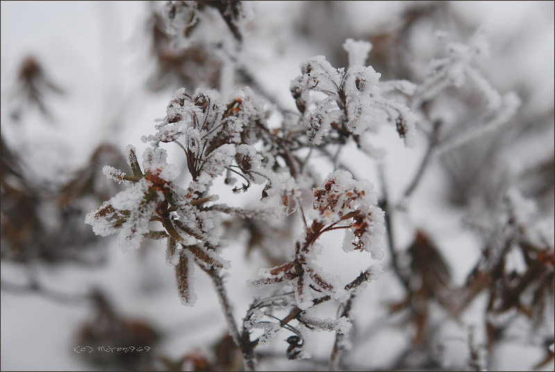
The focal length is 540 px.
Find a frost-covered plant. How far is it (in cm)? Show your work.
Pixel: (284, 182)
Endpoints: (100, 234), (516, 105)
Size in pixels = √((516 − 100)² + (234 − 105)²) = 436 px
True size ≈ 16.7 cm
Depth = focal length × true size ÷ size in pixels = 540 × 16.7 ÷ 436 = 20.7 cm
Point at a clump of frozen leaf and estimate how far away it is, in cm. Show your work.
Pixel: (327, 218)
Endpoints: (295, 296), (368, 183)
Size in pixels = √((368 − 295)² + (296 − 183)²) = 135 px
True size ≈ 4.9 cm
Depth = focal length × true size ÷ size in pixels = 540 × 4.9 ÷ 135 = 19.6 cm
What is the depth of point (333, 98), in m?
0.214
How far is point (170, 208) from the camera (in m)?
0.198
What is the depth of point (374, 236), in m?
0.190
